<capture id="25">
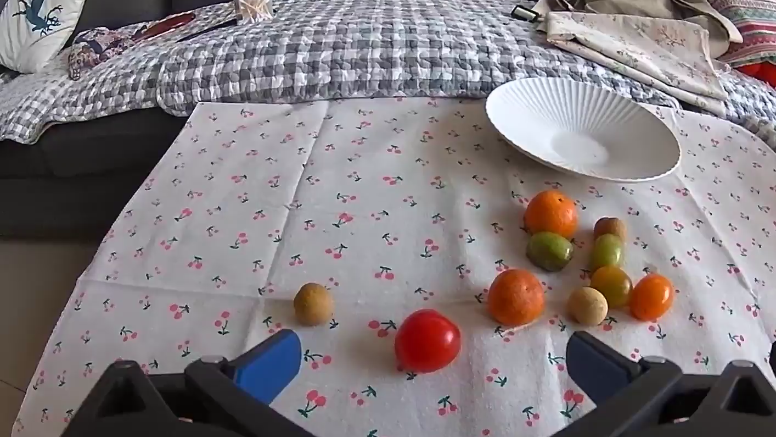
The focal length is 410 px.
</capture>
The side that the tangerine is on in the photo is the right.
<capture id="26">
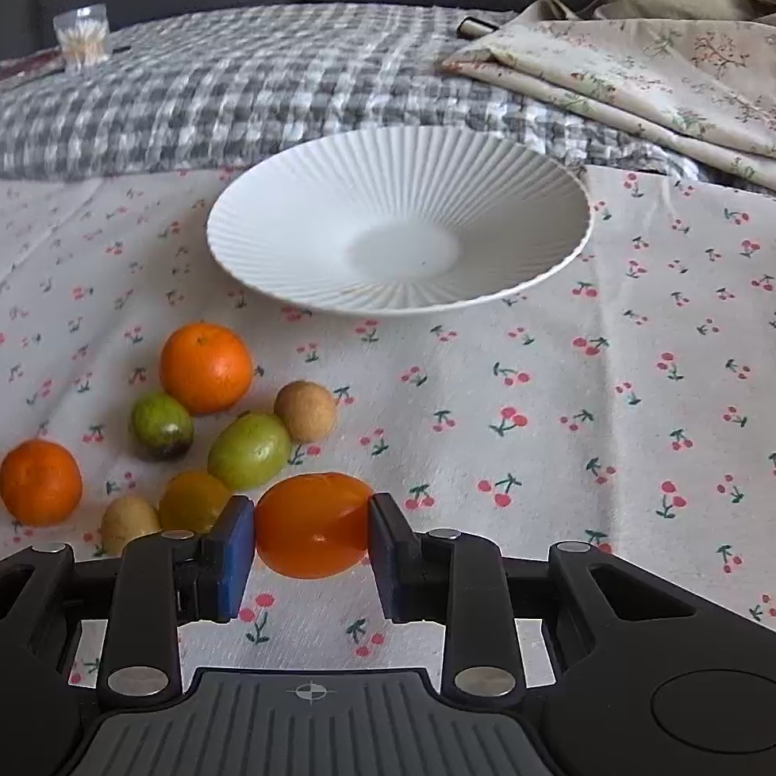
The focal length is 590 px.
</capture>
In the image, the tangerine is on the left.
